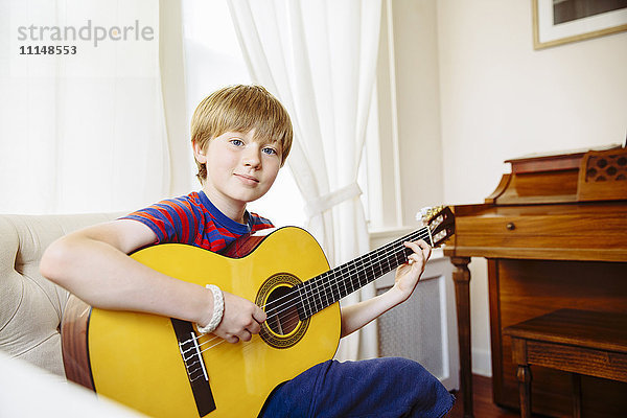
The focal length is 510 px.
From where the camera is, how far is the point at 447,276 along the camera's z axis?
238 centimetres

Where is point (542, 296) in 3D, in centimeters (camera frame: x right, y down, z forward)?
(94, 36, 210)

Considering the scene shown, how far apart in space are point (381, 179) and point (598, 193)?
38.8 inches

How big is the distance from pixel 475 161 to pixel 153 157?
69.1 inches

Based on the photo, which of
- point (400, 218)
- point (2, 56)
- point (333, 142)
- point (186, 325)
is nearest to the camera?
point (186, 325)

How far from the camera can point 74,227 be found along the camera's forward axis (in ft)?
3.65

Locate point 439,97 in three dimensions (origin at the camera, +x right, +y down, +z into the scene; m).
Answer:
(0.69, -0.61, 2.79)

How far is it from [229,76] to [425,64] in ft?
4.23

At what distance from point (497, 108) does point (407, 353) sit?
131 cm

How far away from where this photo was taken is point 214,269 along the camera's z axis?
0.96 m

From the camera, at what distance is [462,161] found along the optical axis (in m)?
2.71

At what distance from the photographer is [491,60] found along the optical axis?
8.51 ft

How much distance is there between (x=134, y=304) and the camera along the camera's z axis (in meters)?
0.80

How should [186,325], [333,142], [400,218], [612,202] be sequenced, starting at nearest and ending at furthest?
[186,325] → [612,202] → [333,142] → [400,218]

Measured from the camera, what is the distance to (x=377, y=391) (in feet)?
3.29

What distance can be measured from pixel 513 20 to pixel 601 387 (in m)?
1.71

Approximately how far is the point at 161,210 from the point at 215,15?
110cm

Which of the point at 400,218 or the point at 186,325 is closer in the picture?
the point at 186,325

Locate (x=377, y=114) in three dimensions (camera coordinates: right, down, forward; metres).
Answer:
(0.31, -0.45, 2.43)

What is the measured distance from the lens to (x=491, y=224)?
1.78 metres

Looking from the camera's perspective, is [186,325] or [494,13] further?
[494,13]

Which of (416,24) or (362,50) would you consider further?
(416,24)

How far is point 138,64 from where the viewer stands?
4.91 ft
